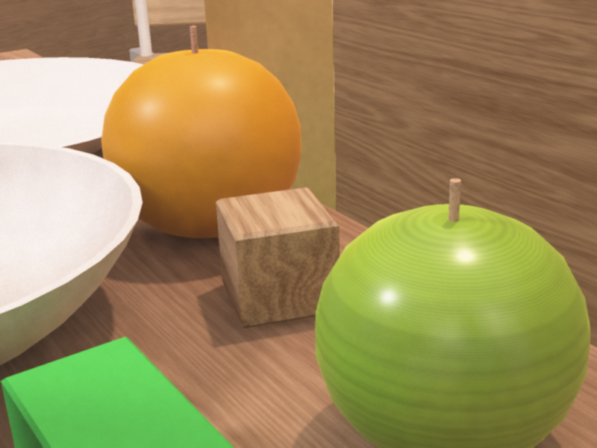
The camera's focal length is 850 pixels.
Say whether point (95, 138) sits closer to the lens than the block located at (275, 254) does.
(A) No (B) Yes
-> A
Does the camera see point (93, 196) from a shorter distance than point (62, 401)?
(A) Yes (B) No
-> B
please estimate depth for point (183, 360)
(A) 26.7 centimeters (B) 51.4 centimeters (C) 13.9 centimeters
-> A
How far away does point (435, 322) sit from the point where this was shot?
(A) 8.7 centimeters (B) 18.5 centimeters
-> B
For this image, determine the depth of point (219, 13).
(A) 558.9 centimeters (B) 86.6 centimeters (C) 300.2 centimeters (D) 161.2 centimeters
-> D
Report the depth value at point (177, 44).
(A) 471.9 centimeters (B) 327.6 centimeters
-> B
